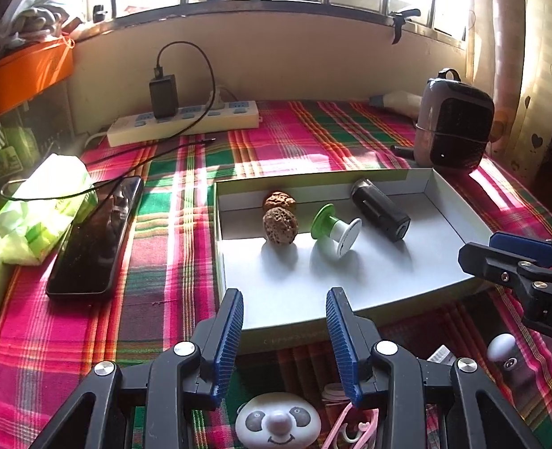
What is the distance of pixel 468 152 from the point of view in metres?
0.305

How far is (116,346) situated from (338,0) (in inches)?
25.90

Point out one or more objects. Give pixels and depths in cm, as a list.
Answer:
- small heater (454, 123): 28.5 cm
- power strip (184, 123): 39.3 cm
- shallow white box (373, 305): 14.8 cm
- tissue pack (47, 203): 21.2 cm
- green-and-white spool (336, 228): 21.4 cm
- phone (97, 234): 23.2 cm

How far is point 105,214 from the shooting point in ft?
0.827

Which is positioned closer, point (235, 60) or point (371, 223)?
point (371, 223)

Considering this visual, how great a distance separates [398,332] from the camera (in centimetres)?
17.3

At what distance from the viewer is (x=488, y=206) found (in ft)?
0.958

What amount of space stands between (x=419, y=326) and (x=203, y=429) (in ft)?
0.540

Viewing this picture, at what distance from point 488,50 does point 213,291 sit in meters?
0.674

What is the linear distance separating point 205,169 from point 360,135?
0.258m

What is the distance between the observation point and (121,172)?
0.323 meters

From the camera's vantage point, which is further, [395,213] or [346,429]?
[395,213]

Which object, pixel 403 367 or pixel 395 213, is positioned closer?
pixel 403 367

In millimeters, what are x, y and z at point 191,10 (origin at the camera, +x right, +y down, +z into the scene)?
(-159, -392, 377)

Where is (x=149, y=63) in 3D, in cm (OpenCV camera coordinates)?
(-24.2, -30.5, 41.8)

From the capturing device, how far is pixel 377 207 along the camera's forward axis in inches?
9.34

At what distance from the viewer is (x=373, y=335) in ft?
0.275

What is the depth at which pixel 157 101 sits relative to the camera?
14.92 inches
